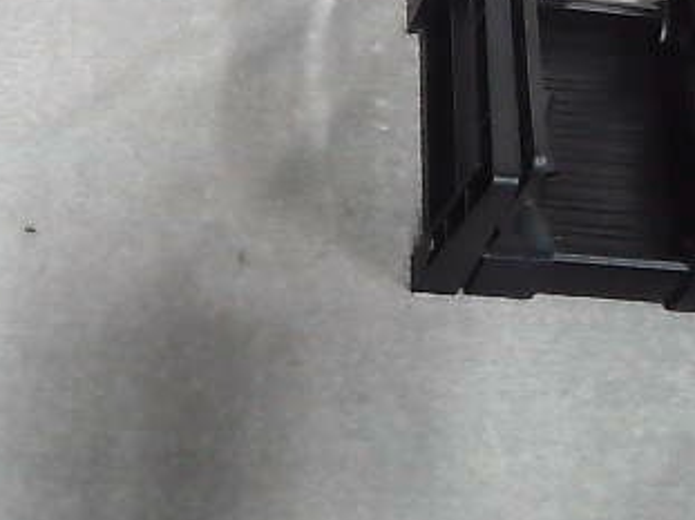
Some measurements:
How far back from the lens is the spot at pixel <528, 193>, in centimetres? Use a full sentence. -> The spot at pixel <528, 193> has a depth from the camera of 30.5 cm.
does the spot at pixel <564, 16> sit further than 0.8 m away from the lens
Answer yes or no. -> No
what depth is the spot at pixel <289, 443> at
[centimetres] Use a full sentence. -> From the lens, the spot at pixel <289, 443> is about 32.8 cm away.
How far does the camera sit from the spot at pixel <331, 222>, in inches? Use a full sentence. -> The range from the camera to the spot at pixel <331, 222> is 14.3 in.
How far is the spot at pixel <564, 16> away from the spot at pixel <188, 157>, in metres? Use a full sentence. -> The estimated distance from the spot at pixel <188, 157> to the spot at pixel <564, 16> is 0.157 m.
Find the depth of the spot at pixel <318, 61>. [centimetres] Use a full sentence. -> Looking through the camera, the spot at pixel <318, 61> is about 39.0 cm away.
